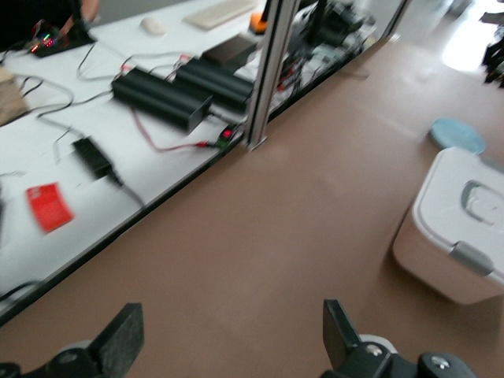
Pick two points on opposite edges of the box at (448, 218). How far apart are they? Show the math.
Physical size: about 33.6 cm
Opposite edges: (448, 149), (448, 297)
Size in the image = 297 - 149 = 148 px
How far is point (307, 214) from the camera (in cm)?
71.9
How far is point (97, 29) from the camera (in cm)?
106.8
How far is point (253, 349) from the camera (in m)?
0.514
